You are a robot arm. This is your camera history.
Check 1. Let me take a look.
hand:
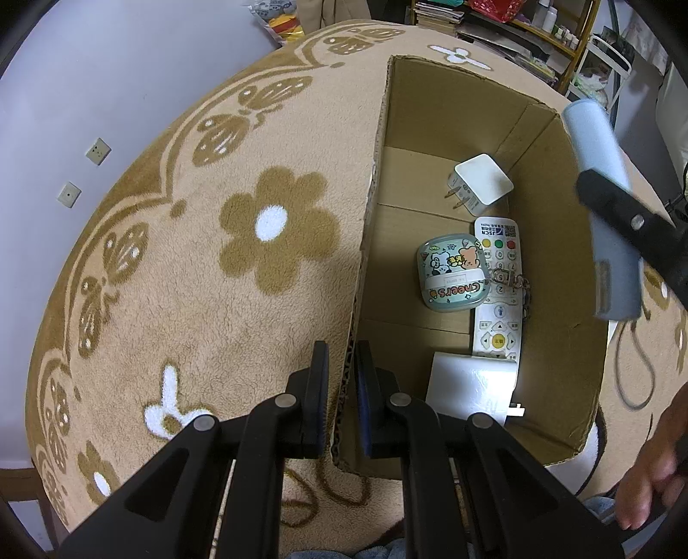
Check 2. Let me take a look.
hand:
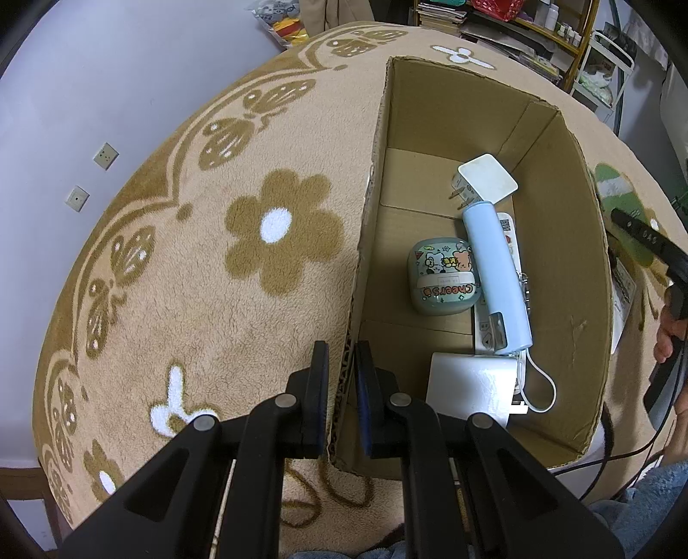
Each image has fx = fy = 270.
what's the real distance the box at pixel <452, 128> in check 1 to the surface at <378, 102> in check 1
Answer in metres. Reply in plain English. Close to 0.118 m.
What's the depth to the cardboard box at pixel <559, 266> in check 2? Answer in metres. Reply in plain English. It's roughly 0.141 m from the lens.
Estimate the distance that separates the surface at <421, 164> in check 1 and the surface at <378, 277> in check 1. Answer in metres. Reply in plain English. Somewhere around 0.121 m.
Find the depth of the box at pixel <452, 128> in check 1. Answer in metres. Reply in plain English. 0.190 m or so.
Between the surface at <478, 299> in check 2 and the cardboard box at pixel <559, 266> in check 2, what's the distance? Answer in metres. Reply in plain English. They're about 0.070 m apart.
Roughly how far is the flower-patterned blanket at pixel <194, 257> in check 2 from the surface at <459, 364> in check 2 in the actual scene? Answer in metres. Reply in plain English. approx 0.247 m
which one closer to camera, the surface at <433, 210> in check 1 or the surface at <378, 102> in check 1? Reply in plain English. Should be the surface at <433, 210> in check 1.
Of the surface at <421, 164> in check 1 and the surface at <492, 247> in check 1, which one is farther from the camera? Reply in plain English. The farther one is the surface at <421, 164> in check 1.
